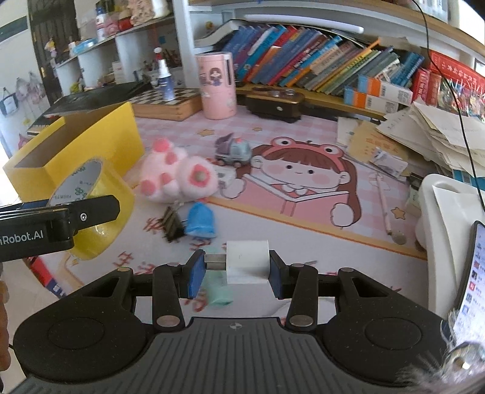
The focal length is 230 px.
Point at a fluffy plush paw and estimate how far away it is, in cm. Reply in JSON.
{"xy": [179, 177], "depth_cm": 27.7}
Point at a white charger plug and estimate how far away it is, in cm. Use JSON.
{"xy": [248, 262], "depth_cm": 11.7}
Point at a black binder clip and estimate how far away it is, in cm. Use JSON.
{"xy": [173, 225], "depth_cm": 27.0}
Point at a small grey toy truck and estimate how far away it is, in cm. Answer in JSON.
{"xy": [233, 150], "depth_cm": 35.6}
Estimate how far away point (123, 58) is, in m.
0.75
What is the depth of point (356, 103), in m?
0.47
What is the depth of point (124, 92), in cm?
70.4
